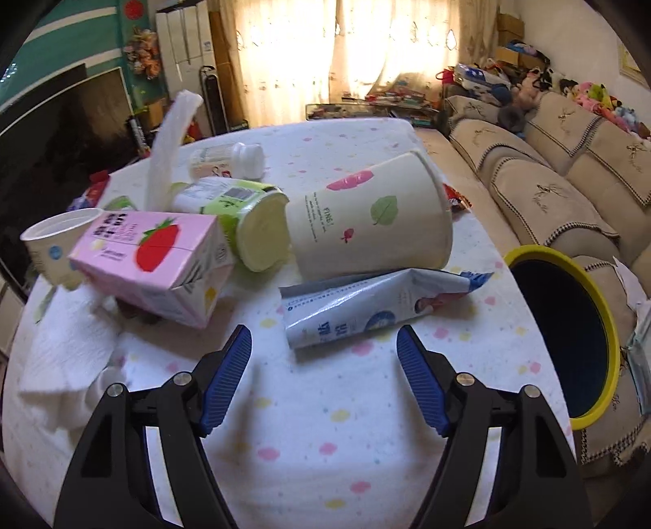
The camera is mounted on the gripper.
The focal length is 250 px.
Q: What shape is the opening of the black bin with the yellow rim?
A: The opening is round.
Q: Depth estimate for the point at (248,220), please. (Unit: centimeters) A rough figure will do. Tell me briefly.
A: Looks like 14 cm.
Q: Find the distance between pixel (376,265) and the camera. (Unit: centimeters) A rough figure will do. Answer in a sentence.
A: I'd estimate 13 cm.
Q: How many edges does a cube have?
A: A cube has twelve edges.
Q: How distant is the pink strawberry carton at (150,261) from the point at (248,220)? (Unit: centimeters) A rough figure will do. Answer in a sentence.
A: I get 6 cm.
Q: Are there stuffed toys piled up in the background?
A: Yes, there is a pile of stuffed toys at the upper right.
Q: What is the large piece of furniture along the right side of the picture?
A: It is a beige sofa.
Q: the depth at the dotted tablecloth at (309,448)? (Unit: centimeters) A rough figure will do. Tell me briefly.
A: 10 cm.
